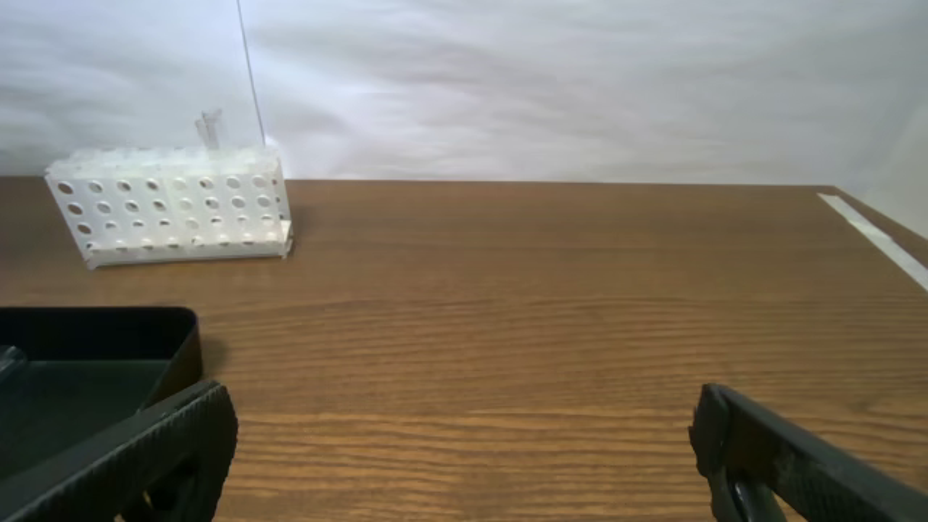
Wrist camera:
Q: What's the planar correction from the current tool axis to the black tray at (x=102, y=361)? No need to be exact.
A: Shift 26 cm to the left and 14 cm down.
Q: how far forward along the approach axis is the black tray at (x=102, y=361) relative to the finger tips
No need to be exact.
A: The black tray at (x=102, y=361) is 18 cm ahead.
